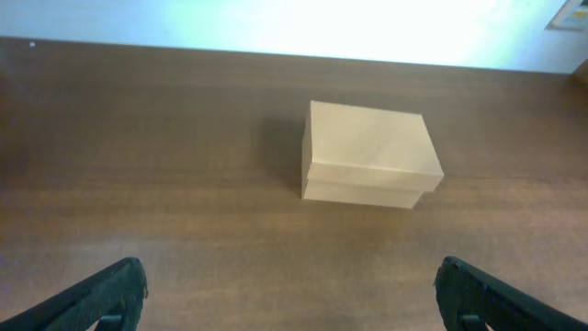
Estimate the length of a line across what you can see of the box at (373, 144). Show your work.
Actual size ≈ 16.0 cm
Edge pixels: (368, 204), (377, 109)
Size in pixels = √((377 - 368)² + (204 - 109)²) = 95 px
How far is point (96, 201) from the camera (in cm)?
44.1
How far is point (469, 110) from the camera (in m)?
0.729
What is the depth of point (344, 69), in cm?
77.2
